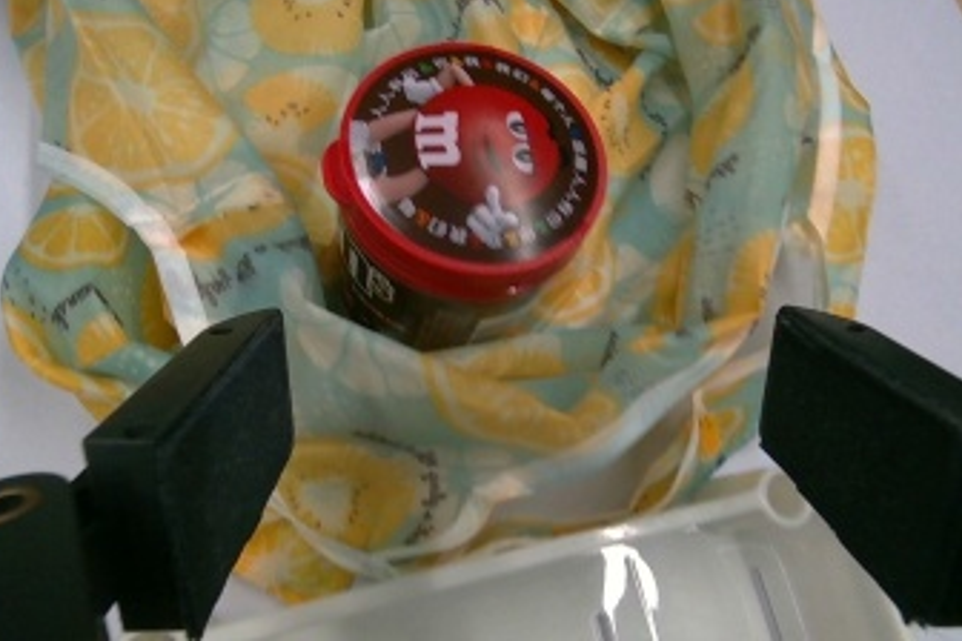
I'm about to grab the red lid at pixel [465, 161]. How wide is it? 6 centimetres
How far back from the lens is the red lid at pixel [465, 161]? 14 centimetres
